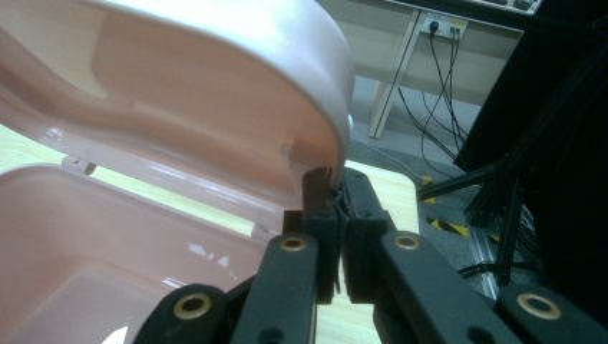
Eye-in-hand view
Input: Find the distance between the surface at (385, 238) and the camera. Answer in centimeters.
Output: Close to 7.1 cm.
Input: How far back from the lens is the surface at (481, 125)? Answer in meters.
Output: 1.208 m or so.
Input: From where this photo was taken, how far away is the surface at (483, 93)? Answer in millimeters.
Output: 1368 mm, roughly.
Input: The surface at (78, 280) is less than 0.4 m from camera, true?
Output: yes
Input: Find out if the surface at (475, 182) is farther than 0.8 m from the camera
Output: yes
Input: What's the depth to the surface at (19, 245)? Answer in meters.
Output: About 0.228 m.
